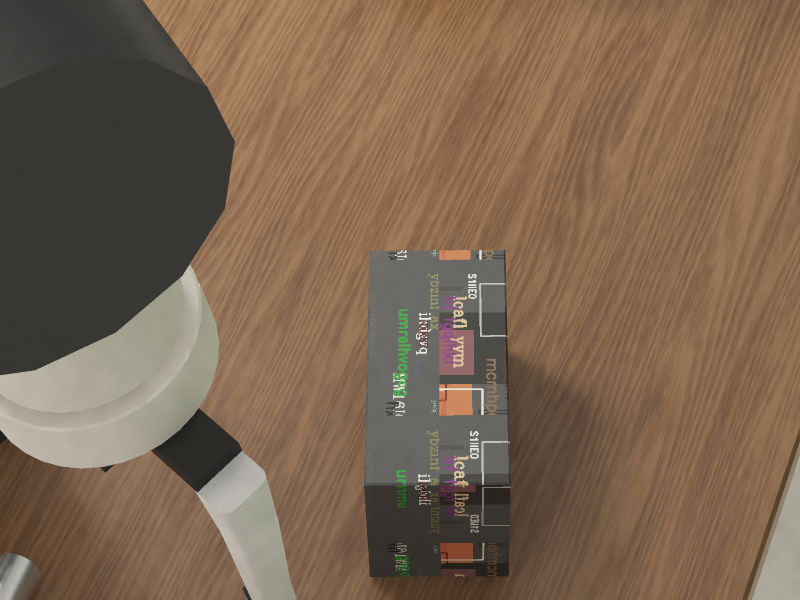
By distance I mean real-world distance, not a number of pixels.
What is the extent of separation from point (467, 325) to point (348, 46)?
259 mm

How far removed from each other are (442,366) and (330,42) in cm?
28.2

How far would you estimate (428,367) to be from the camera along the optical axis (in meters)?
1.00

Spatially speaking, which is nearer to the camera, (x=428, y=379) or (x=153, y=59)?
(x=153, y=59)

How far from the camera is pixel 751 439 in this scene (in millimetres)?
1064

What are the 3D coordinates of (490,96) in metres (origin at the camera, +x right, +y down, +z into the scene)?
(0.046, -0.104, 1.200)

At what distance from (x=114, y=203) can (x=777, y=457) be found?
55.3 cm

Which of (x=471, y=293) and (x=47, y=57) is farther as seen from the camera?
(x=471, y=293)

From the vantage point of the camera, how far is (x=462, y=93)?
3.942 ft

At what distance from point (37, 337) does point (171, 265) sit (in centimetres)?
3.8

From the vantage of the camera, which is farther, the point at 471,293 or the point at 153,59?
the point at 471,293

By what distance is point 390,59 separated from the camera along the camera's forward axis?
121.8 cm

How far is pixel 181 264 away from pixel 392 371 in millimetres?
409

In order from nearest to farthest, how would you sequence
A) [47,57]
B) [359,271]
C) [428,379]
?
1. [47,57]
2. [428,379]
3. [359,271]

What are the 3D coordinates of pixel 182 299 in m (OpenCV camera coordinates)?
(-0.063, 0.000, 0.681)

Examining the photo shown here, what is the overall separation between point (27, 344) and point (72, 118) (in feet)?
0.24

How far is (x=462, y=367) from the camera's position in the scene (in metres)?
1.00

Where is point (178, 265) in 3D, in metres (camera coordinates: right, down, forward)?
(-0.057, -0.009, 0.598)

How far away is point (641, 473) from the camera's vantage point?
3.458ft

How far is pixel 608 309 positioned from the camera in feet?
3.65

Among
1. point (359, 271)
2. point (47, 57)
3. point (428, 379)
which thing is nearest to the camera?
point (47, 57)

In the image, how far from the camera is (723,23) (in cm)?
122.8

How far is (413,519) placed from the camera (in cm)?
98.7
